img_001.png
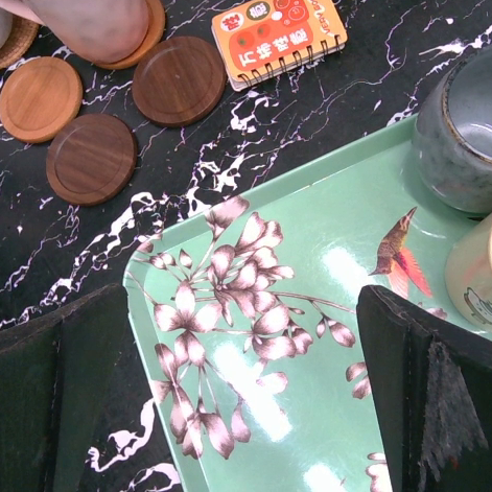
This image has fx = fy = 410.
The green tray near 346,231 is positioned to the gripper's right.
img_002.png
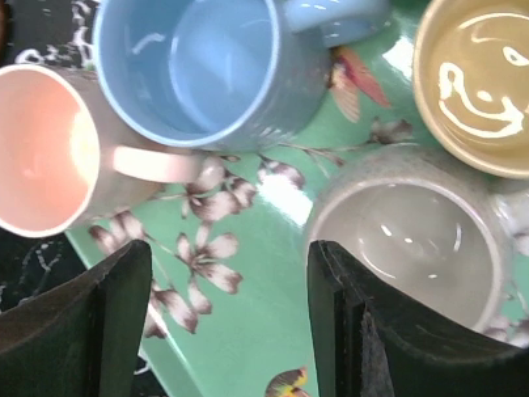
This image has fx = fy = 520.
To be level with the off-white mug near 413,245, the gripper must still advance 8 centimeters.
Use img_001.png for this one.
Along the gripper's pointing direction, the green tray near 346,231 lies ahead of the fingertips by 13 centimeters.
